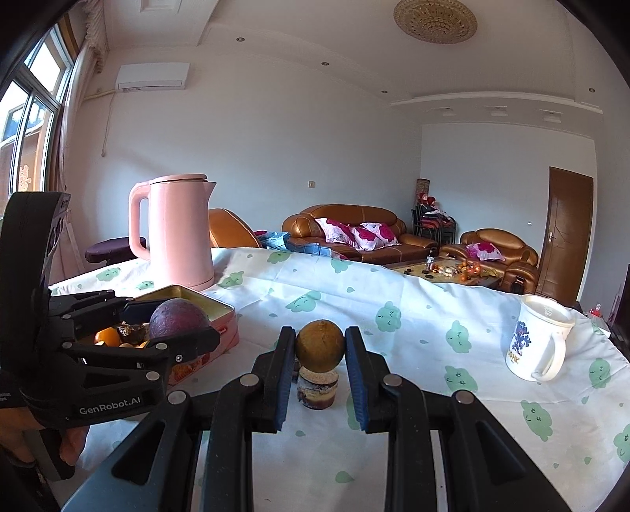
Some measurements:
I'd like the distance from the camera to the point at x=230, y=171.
235.2 centimetres
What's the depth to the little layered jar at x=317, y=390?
19.4 centimetres
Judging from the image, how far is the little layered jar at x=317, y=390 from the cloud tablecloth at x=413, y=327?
22.2 centimetres
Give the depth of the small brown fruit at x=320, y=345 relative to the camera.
10.7 centimetres
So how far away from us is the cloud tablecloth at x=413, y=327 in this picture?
35.5 centimetres
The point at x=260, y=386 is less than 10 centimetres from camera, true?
yep
